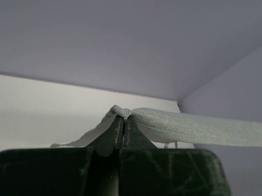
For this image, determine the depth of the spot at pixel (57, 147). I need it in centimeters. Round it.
57 centimeters
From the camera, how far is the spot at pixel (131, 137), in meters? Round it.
0.09 meters
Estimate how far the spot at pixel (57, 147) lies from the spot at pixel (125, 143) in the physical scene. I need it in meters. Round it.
0.57 meters
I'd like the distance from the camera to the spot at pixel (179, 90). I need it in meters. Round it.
1.01 meters
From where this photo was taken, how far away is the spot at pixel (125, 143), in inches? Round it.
3 inches
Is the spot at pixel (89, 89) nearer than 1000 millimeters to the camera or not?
yes
